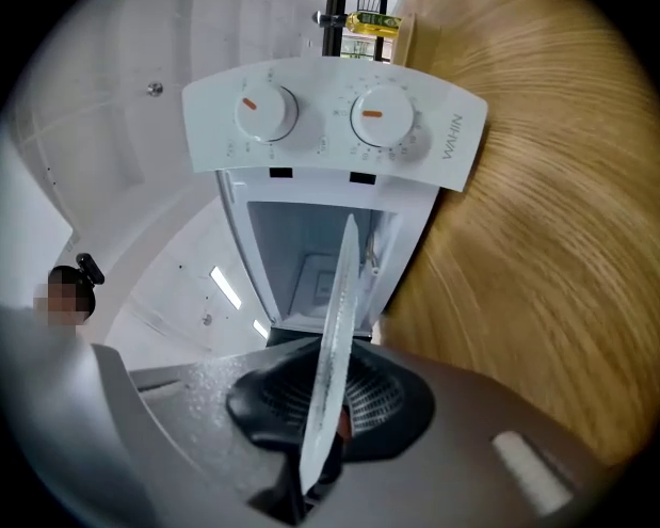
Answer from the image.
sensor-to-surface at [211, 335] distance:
287.3 cm
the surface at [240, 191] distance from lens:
15.0 cm
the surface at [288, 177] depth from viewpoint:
13.9 cm
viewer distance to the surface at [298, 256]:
44.7 cm
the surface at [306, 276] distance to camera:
47.1 cm
